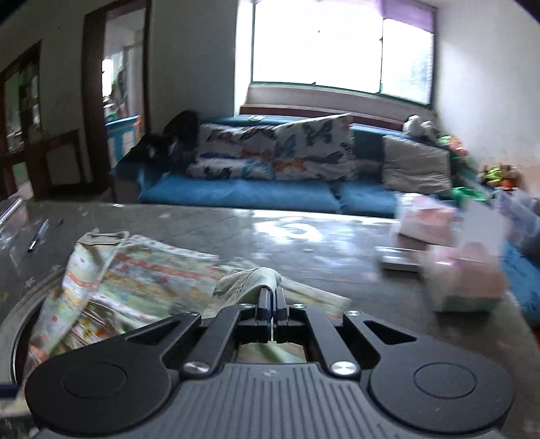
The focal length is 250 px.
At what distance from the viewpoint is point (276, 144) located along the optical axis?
1.679 m

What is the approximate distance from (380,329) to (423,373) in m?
0.030

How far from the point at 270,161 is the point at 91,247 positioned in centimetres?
147.4

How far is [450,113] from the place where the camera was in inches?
72.03

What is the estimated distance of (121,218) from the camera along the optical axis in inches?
17.58

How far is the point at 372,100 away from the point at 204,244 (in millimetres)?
2536

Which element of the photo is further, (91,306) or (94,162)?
(94,162)

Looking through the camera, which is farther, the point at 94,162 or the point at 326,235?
the point at 94,162

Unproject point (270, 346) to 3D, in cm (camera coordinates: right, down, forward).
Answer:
(0.1, 10.7, 22.3)

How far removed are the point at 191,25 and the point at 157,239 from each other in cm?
202.6

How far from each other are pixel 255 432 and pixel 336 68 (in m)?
2.841

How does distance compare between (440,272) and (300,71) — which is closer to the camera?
(440,272)

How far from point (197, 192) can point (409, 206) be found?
1.179m

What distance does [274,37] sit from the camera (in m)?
2.037

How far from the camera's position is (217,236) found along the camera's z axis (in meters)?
0.401

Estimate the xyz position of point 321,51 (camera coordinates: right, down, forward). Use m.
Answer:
(0.543, -1.895, 2.072)

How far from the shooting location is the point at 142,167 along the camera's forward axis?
127.4 centimetres

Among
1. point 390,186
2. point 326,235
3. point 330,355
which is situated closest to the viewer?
point 330,355

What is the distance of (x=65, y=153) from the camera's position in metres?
1.980

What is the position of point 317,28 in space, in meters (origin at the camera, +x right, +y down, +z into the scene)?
(0.494, -2.122, 1.934)

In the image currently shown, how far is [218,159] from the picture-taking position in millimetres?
1662

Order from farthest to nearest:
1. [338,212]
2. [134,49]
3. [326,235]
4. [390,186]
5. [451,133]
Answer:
1. [134,49]
2. [451,133]
3. [390,186]
4. [338,212]
5. [326,235]

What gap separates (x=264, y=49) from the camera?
6.922ft
